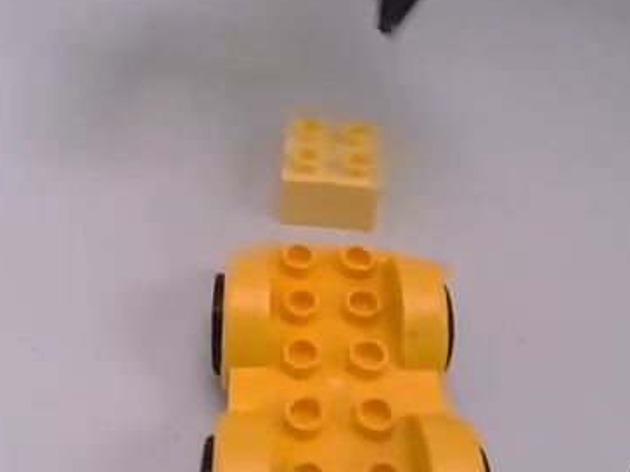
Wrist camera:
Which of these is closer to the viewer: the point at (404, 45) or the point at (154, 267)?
The point at (154, 267)
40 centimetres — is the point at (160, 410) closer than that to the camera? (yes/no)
Yes
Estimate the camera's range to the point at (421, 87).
29.4 centimetres
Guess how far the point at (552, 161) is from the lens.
26.5 centimetres
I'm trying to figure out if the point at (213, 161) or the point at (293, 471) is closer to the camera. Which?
The point at (293, 471)
